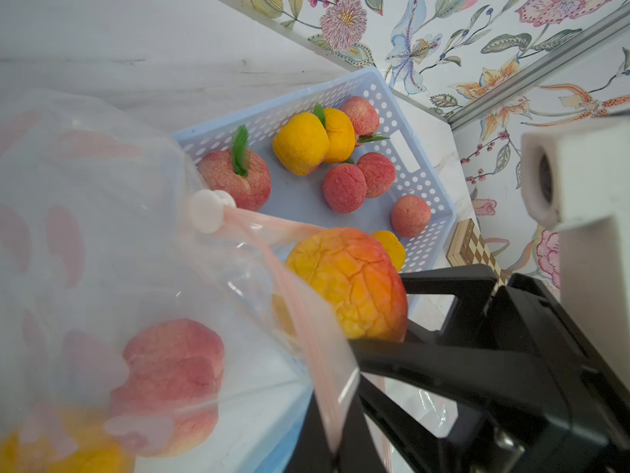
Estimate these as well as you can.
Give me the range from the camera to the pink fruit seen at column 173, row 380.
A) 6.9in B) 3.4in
A)
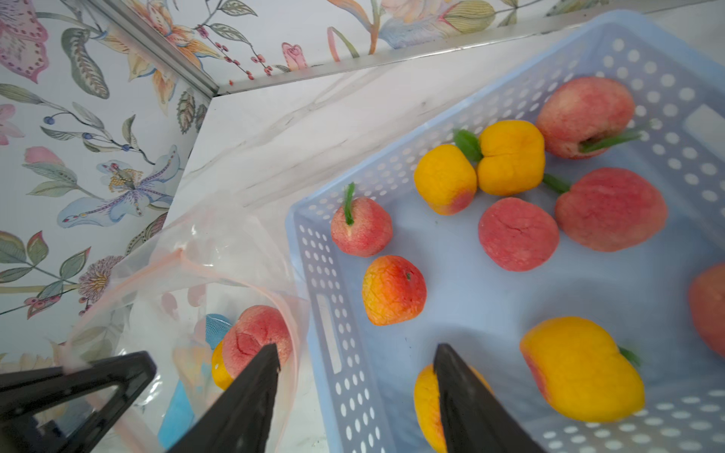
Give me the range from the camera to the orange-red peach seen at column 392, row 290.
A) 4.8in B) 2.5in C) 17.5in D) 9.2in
D)
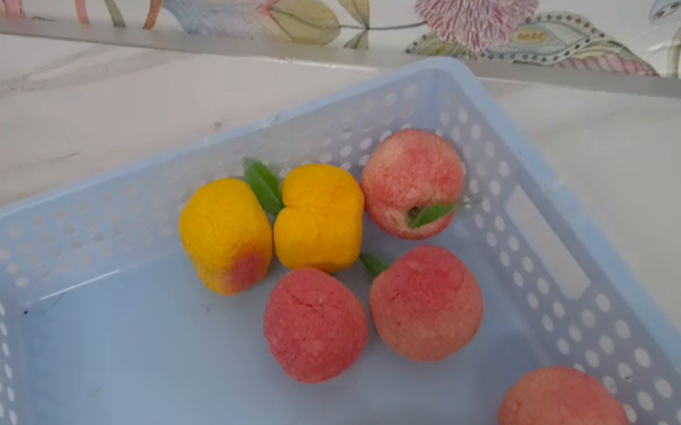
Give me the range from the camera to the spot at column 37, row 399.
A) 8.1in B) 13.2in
B)
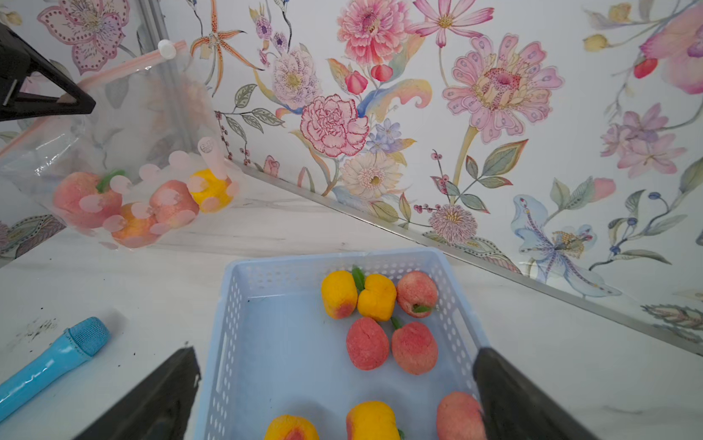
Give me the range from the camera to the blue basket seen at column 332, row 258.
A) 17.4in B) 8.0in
A)
